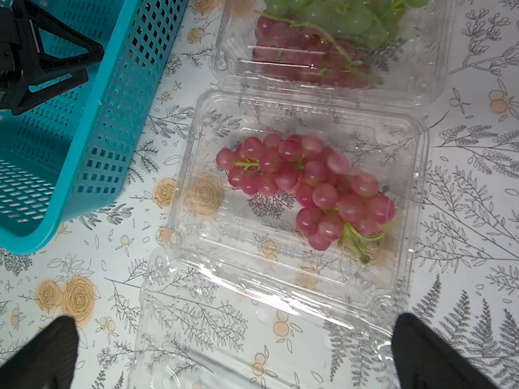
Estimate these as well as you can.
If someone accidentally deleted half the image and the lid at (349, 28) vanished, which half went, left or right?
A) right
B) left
A
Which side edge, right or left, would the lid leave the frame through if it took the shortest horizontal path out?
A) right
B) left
A
